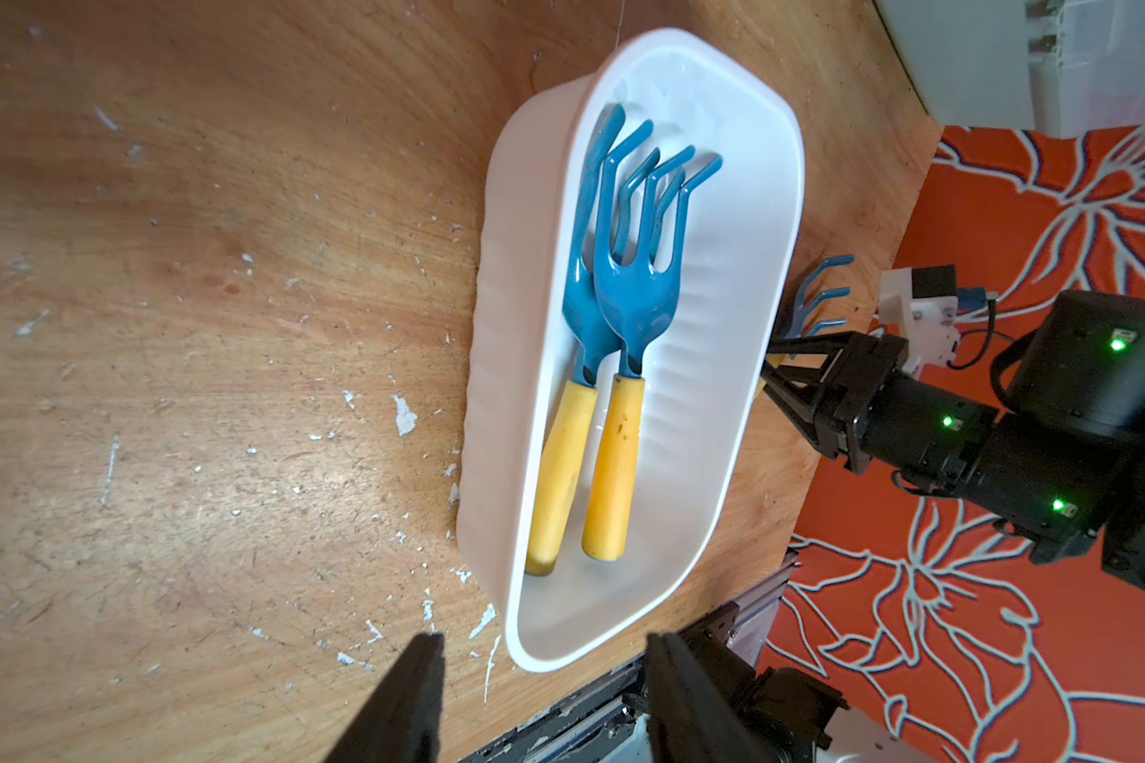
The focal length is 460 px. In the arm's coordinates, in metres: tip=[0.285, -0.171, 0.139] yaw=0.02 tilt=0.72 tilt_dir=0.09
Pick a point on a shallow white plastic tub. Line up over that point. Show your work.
Shallow white plastic tub: at (670, 77)
Where the gripper would land: (333, 431)
Error right in the image: about 0.121 m
Error up in the image: about 0.115 m
Image right, in the arm's axes = (cos(yaw), sin(yaw)) = (cos(0.02), sin(0.02)) = (1.000, 0.020)
Image up, in the arm's axes = (-sin(yaw), cos(yaw)) = (-0.020, 1.000)
Move = error right * image right + error up * image up = 0.121 * (1.000, 0.020) + 0.115 * (-0.020, 1.000) = (0.119, 0.117) m
Target = tip + move = (0.285, -0.171) + (0.119, 0.117) = (0.404, -0.054) m
Length of the move = sqrt(0.119^2 + 0.117^2) = 0.167 m
Lined up already (within 0.02 m)? 0.167 >= 0.02, so no
